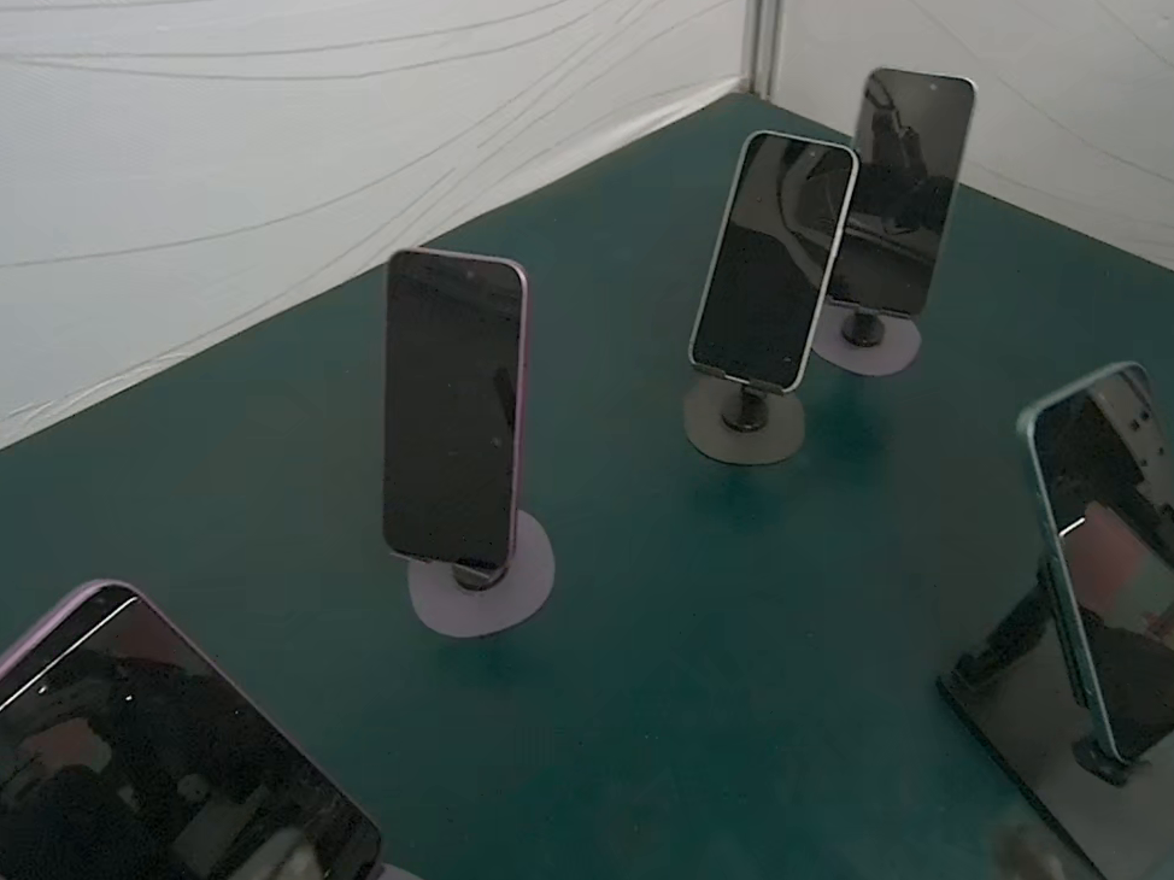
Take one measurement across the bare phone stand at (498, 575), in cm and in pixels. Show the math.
True span ≈ 8.2 cm
Endpoints: (416, 615), (552, 550)
Span in the image = √((552 − 416)² + (615 − 550)²) = 151 px
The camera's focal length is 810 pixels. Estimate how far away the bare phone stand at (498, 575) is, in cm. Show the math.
Distance from the camera = focal length × true span ÷ span in the image = 810 × 8.2 ÷ 151 = 44.0 cm
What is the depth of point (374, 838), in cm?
30.4
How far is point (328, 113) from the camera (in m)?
0.600
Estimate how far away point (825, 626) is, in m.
0.448
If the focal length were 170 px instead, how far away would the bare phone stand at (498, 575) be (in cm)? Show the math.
Distance from the camera = focal length × true span ÷ span in the image = 170 × 8.2 ÷ 151 = 9.2 cm
